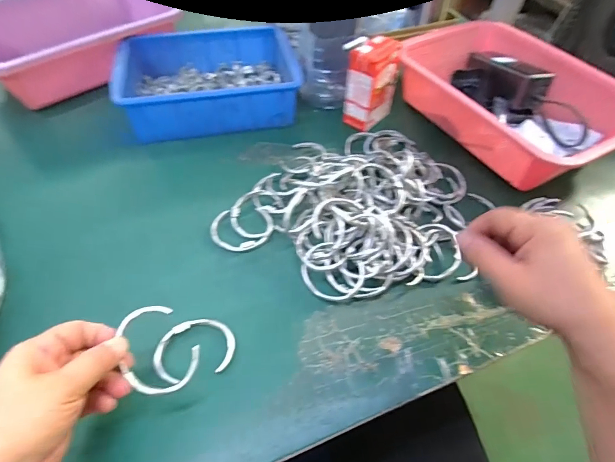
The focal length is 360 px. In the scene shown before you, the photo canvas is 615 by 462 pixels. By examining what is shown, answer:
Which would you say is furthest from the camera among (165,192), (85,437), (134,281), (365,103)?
(365,103)

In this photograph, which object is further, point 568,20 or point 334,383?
point 568,20

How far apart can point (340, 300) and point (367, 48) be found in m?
0.320

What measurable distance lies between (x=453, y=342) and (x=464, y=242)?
111 millimetres

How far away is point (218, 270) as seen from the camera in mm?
380

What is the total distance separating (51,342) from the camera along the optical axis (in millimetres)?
253

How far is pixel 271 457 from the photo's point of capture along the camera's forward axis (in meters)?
0.282

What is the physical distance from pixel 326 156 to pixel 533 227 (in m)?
0.280

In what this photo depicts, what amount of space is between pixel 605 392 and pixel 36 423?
1.160 feet

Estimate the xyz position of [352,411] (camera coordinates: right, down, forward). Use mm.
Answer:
(38, 152, 304)

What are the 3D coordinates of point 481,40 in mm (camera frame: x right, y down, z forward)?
(271, -297, 562)

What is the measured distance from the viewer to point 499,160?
459 mm

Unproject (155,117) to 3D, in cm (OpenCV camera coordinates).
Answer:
(-19.1, -14.2, 45.6)

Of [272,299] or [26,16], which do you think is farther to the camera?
[26,16]

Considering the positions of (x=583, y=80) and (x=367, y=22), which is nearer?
(x=583, y=80)

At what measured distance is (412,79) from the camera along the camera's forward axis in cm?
53.0

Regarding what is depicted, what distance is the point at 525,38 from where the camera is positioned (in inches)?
20.97

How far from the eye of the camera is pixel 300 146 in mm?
499

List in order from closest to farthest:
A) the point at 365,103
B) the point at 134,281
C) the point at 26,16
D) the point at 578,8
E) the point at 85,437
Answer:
the point at 85,437
the point at 134,281
the point at 365,103
the point at 26,16
the point at 578,8

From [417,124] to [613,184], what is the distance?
271 millimetres

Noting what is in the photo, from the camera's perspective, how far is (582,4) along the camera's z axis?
1.303 metres

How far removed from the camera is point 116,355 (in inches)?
10.44

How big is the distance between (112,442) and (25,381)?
0.357 feet
